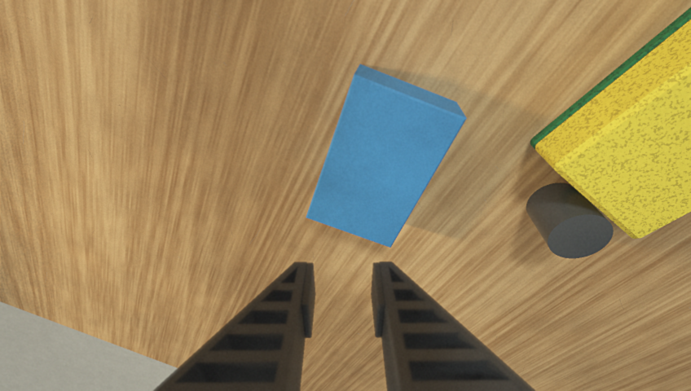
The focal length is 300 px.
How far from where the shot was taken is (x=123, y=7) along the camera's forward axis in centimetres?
14.9

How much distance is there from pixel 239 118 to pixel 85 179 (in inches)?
5.28

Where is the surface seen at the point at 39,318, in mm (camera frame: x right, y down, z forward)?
(-1945, 779, 1922)

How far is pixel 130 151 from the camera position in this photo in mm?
195

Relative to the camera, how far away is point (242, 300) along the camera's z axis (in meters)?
0.264

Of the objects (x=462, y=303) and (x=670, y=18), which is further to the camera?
(x=462, y=303)

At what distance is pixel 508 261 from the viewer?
0.201 metres

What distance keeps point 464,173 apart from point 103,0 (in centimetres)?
20.5

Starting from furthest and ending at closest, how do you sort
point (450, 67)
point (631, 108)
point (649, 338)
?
1. point (649, 338)
2. point (450, 67)
3. point (631, 108)

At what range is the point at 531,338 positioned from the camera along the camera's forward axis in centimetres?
23.8

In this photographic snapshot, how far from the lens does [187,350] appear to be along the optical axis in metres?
0.324

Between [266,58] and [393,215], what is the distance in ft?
0.340

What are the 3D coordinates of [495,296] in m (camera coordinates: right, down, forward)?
(0.109, 0.074, 0.220)

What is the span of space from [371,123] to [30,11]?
187 mm

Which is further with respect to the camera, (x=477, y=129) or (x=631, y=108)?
(x=477, y=129)

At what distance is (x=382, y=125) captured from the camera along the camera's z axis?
0.444 feet

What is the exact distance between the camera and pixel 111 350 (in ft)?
6.652
